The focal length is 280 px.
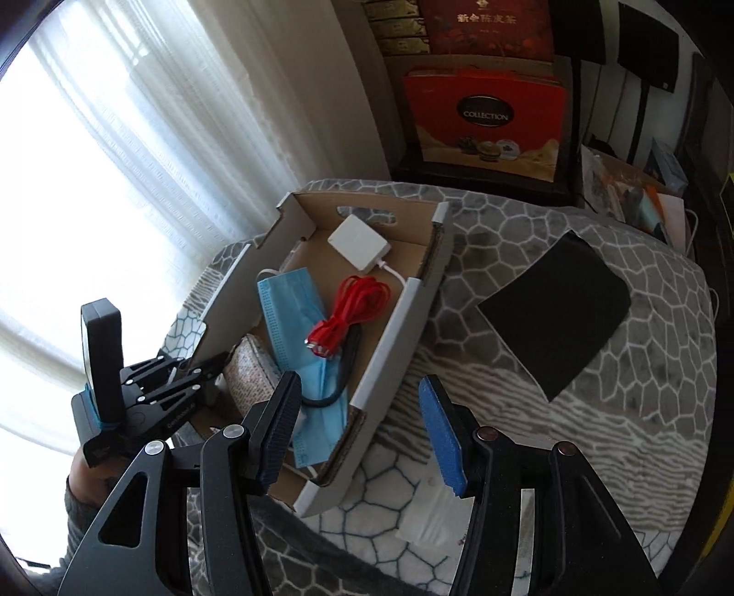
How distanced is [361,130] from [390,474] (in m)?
0.55

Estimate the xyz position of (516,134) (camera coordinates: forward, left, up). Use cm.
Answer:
(43.9, -32.1, 35.1)

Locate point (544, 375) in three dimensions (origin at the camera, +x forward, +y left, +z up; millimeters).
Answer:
(183, -145, -55)

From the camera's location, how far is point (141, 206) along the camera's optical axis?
13.64 inches

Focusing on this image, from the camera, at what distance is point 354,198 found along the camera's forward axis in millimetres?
263

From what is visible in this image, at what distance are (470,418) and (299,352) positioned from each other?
179mm

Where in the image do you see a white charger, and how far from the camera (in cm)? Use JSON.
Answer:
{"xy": [358, 241], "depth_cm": 27.3}

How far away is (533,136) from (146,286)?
2.674 ft

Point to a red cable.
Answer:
[349, 319]

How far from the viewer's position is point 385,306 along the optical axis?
241 mm

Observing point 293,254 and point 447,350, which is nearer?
point 447,350

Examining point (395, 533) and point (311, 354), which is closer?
point (395, 533)

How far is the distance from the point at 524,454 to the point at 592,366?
0.18 m

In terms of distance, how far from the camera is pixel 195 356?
23.9 centimetres

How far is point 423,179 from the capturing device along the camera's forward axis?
62.6 cm

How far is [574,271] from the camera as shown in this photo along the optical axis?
207mm

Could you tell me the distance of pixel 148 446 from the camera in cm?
6.0

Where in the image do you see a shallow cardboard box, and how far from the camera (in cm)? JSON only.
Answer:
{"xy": [390, 339], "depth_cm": 17.1}

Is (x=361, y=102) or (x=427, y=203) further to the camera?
(x=361, y=102)

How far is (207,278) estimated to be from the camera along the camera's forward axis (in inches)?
18.16

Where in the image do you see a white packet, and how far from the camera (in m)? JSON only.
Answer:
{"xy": [431, 514], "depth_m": 0.159}
